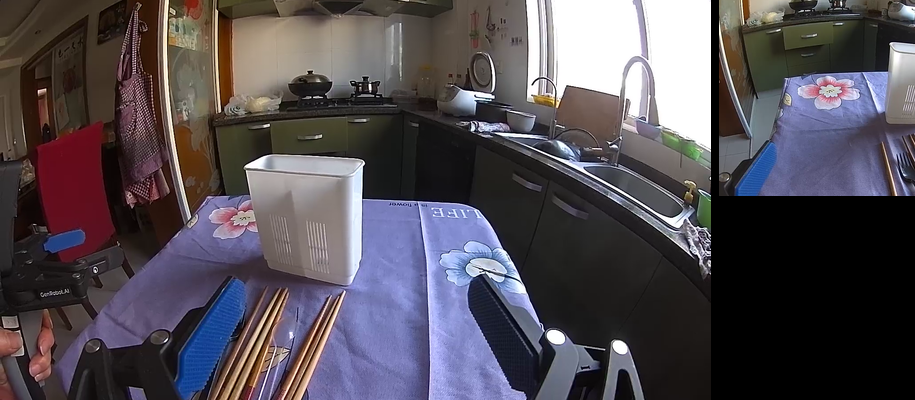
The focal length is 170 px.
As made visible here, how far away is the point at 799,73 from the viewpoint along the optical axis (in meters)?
1.79

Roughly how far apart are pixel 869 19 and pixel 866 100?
1.41 metres

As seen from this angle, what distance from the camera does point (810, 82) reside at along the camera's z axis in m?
0.51

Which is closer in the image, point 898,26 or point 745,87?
point 898,26

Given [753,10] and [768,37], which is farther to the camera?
[753,10]

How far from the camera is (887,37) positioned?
1285 mm

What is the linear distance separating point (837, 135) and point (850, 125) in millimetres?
38

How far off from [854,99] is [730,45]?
1154 millimetres

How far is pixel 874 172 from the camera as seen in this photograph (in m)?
0.23

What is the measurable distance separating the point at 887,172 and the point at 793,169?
150 millimetres

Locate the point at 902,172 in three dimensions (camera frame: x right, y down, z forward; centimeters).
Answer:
(12.9, 11.9, 21.7)

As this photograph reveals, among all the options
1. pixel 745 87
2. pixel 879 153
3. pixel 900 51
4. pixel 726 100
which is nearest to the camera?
pixel 900 51

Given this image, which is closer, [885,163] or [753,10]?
[885,163]

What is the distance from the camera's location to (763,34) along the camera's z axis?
4.829 ft

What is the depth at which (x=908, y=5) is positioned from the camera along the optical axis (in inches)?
53.20

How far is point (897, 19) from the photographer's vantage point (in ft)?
4.19

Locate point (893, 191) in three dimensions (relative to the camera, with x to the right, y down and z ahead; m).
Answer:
(0.104, 0.136, 0.193)

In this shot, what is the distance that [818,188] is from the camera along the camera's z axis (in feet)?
0.73

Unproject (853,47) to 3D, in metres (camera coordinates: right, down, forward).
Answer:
(0.393, -0.562, 1.740)

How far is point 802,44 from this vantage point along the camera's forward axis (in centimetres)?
152.1

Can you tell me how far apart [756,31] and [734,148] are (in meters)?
1.06

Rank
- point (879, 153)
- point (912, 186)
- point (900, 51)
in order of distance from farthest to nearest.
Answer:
point (879, 153), point (900, 51), point (912, 186)

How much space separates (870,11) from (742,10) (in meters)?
1.61
